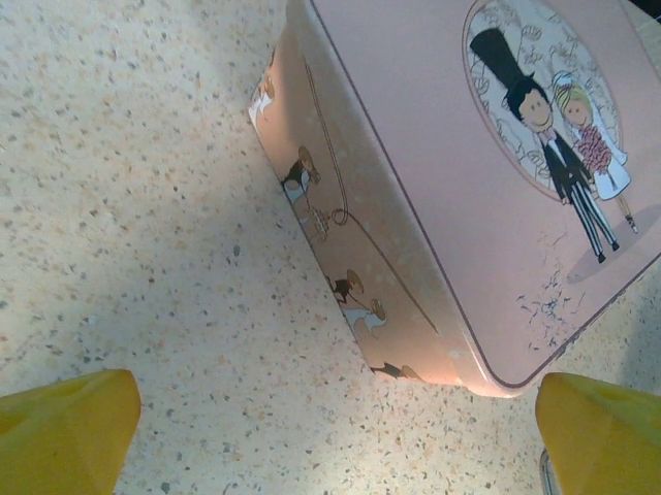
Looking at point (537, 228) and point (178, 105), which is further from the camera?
point (178, 105)

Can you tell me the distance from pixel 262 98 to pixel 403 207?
10.0 cm

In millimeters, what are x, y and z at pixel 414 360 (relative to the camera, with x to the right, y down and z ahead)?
(37, 50, 177)

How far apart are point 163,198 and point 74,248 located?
43 mm

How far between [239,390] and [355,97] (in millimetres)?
137

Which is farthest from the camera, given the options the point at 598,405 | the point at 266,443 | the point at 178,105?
the point at 178,105

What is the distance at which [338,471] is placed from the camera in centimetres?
19.5

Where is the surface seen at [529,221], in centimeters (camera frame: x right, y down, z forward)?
(8.4, -1.1, 17.0)

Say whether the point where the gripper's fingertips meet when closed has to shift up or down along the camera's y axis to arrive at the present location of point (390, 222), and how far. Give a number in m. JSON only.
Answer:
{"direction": "up", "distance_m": 0.044}

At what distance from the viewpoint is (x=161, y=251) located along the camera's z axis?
0.603 ft

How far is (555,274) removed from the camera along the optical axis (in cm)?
16.9

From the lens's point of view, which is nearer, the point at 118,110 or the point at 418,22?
the point at 418,22

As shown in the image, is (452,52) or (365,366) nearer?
(452,52)

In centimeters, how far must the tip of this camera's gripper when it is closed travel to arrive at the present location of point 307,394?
11.2

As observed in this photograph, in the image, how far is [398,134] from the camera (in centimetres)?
15.1

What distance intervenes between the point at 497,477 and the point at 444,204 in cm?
18.2

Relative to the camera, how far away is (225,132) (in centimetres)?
21.2

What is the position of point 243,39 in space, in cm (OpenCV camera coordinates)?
(-5.0, -12.0, 23.0)

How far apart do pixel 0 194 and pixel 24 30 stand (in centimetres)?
7.9

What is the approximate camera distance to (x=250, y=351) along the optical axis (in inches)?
7.50

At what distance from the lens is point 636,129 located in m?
0.23

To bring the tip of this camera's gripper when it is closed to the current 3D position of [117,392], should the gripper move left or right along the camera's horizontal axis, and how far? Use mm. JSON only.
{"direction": "left", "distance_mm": 47}

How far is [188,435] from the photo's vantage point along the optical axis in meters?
0.17

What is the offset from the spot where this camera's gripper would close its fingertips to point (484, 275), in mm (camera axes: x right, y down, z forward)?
(57, -23, 59)

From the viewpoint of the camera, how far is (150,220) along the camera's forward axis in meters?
0.18

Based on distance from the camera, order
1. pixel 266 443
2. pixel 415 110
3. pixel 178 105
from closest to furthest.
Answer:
pixel 415 110 → pixel 266 443 → pixel 178 105

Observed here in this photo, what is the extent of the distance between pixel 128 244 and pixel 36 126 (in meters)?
0.07
